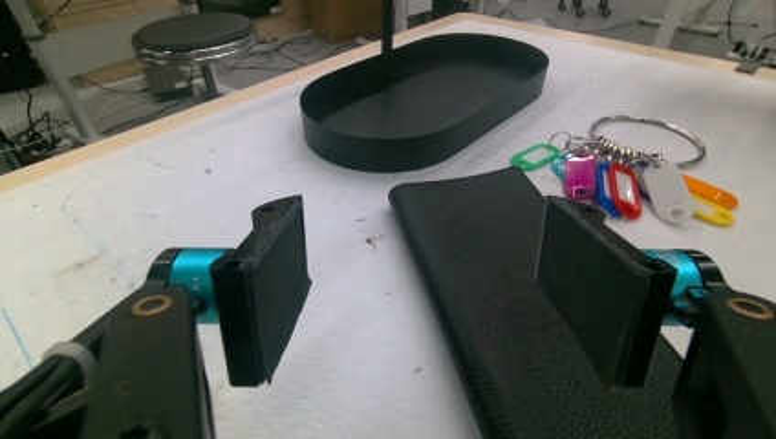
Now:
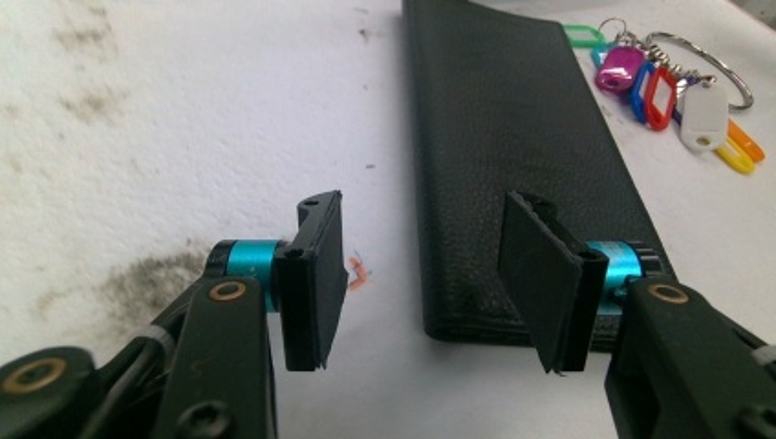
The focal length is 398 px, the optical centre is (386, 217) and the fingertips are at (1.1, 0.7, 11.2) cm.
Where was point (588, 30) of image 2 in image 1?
[541, 147]
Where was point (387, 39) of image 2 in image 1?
[389, 237]
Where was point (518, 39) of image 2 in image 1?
[486, 193]
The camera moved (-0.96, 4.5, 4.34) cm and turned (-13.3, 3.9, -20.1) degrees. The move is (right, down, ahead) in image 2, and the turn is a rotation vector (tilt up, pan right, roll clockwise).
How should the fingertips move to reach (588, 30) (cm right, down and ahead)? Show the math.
In image 1: (541, 147)
Lens distortion: small
With the camera's turn undone = (541, 147) rotated by (13.3, -3.9, 20.1) degrees = (549, 108)
Parallax in y = 108 - 30 = 78 px
Pixels from centre = 108 - 217 = -109 px
Depth = (focal length * move down - pixels from centre * move ahead) / parallax = (398 * 4.5 - (-109) * 4.34) / 78 = (1791 - (-473.06)) / 78 = 2264.06 / 78 = 29.0 cm
Right of the camera: about 14.9 cm
Down from the camera: about -13.9 cm
From the fingertips = (right, down, depth) - fingertips = (14.9, -13.9, 29.0) - (1.1, 0.7, 11.2) = (13.8, -14.6, 17.8) cm
Between the fingers? no
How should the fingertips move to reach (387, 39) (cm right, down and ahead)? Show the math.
In image 1: (389, 237)
Lens distortion: small
With the camera's turn undone = (389, 237) rotated by (13.3, -3.9, 20.1) degrees = (371, 141)
Parallax in y = 141 - 39 = 102 px
Pixels from centre = 141 - 217 = -76 px
Depth = (focal length * move down - pixels from centre * move ahead) / parallax = (398 * 4.5 - (-76) * 4.34) / 102 = (1791 - (-329.84)) / 102 = 2120.84 / 102 = 20.8 cm
Right of the camera = (x - centre x) * depth / focal length = (387 - 386) * 20.8 / 398 = 0.1 cm
Down from the camera = (y - centre y) * depth / focal length = (39 - 217) * 20.8 / 398 = -9.3 cm
From the fingertips = (right, down, depth) - fingertips = (0.1, -9.3, 20.8) - (1.1, 0.7, 11.2) = (-1.0, -10.0, 9.6) cm
Between the fingers? no
